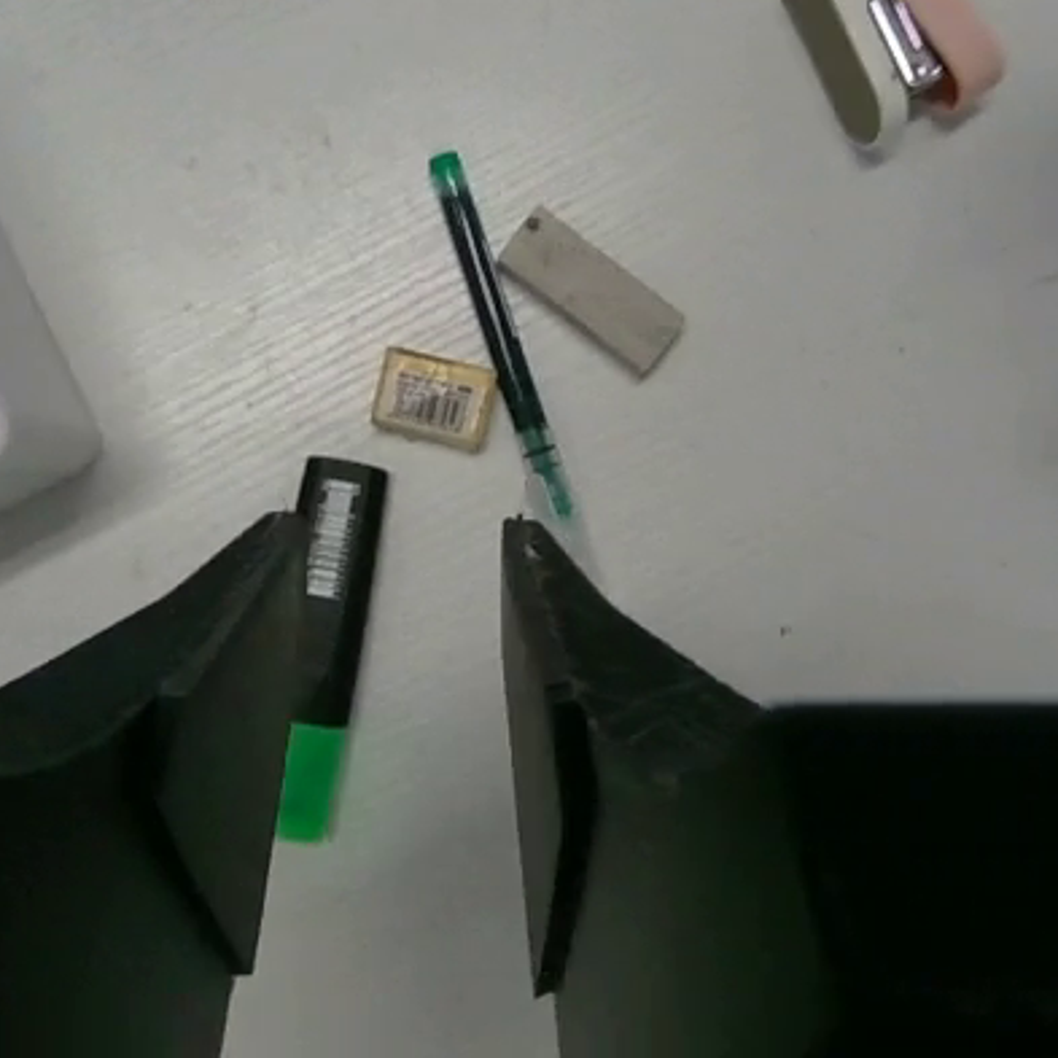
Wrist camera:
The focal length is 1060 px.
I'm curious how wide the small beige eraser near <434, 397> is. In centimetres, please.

Maybe 2.3 centimetres.

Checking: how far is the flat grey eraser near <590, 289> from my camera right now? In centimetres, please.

Looks like 30.3 centimetres.

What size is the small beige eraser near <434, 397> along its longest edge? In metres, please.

That's around 0.033 metres.

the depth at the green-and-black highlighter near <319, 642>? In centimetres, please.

29.0 centimetres.

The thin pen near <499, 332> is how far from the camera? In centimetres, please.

Estimated at 30.7 centimetres.

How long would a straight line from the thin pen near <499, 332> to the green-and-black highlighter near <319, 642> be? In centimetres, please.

~10.1 centimetres

